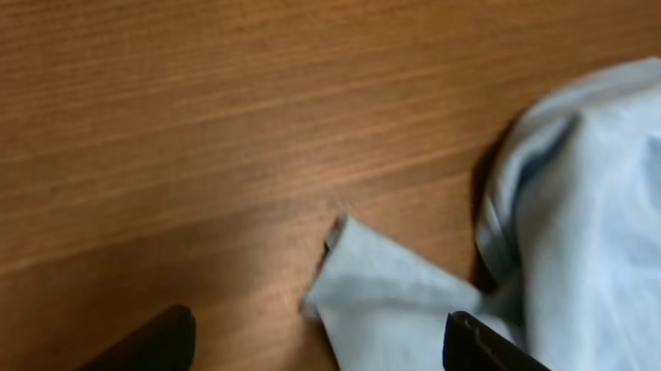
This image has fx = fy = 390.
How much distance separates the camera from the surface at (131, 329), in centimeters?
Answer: 14
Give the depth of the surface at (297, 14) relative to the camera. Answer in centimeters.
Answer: 19
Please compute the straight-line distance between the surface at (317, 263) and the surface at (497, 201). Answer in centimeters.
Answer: 9
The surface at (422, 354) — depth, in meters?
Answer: 0.16
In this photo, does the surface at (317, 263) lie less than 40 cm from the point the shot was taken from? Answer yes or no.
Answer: Yes
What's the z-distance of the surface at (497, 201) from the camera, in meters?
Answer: 0.18
